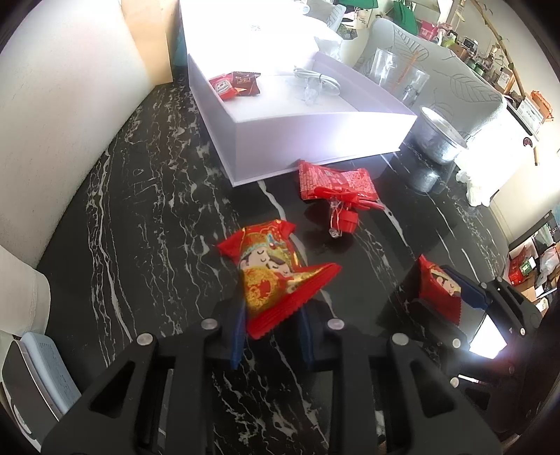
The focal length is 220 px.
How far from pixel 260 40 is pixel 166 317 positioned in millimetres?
372

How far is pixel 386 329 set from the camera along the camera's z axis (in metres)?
0.125

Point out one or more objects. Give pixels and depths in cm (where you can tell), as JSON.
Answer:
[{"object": "flat red packet", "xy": [334, 180], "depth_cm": 17.4}, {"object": "small red charm", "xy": [345, 219], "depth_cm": 14.4}, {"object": "coiled cable", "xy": [315, 79]}, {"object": "black marble table", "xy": [140, 210], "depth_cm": 14.8}]

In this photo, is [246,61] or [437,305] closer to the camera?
[437,305]

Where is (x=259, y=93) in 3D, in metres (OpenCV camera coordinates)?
(-0.017, -0.175, 0.248)

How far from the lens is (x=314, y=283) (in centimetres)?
9.6

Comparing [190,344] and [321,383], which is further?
[321,383]

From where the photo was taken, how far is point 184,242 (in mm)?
140

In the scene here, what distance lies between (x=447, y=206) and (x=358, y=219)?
15.0 centimetres

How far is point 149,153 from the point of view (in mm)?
181

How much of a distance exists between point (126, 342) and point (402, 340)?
0.494ft

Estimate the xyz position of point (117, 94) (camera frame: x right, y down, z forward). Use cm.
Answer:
(-19.4, -16.3, 17.7)

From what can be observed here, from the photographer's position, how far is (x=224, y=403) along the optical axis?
3.58 inches

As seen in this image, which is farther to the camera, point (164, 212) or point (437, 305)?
point (164, 212)

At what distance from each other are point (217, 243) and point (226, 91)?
0.205 metres

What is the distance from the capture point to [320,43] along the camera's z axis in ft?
0.966

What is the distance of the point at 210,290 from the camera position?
12.7 cm

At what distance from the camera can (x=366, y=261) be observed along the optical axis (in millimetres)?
151
